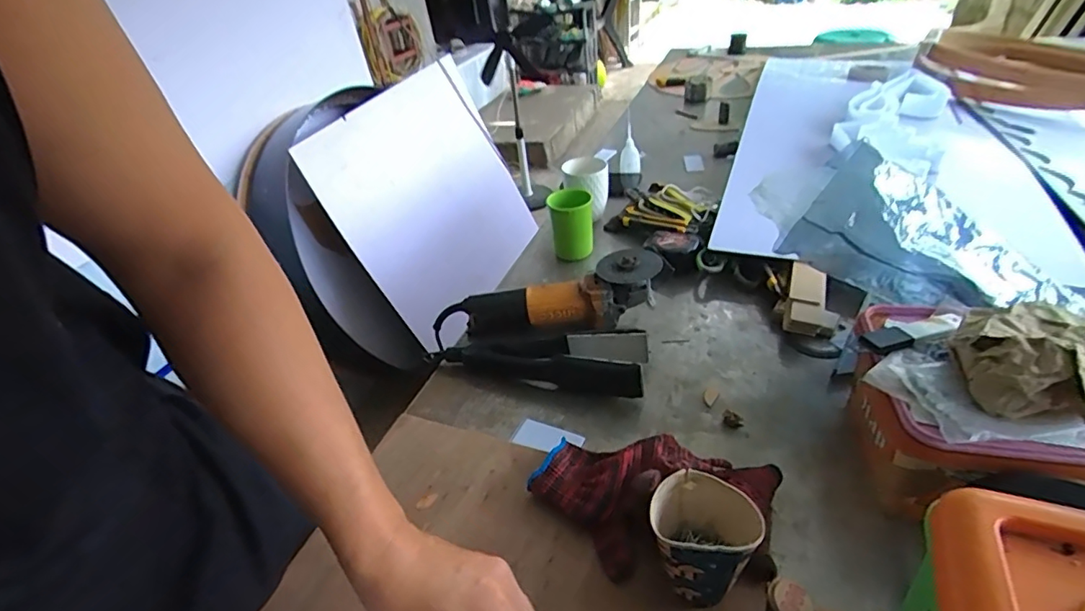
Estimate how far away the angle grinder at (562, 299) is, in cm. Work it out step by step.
Opposite edges: (434, 335), (664, 266)
True span ~ 34.0 cm
Apparent span = sqrt((664 - 434)**2 + (335 - 266)**2) = 240 px
Focal length ~ 540 px
Distance = focal length * true span / apparent span = 540 * 34.0 / 240 = 76.5 cm
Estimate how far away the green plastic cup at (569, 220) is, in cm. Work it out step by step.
Opposite edges: (568, 188), (572, 262)
True span ~ 12.6 cm
Apparent span = sqrt((572 - 568)**2 + (262 - 188)**2) = 74 px
Distance = focal length * true span / apparent span = 540 * 12.6 / 74 = 91.9 cm
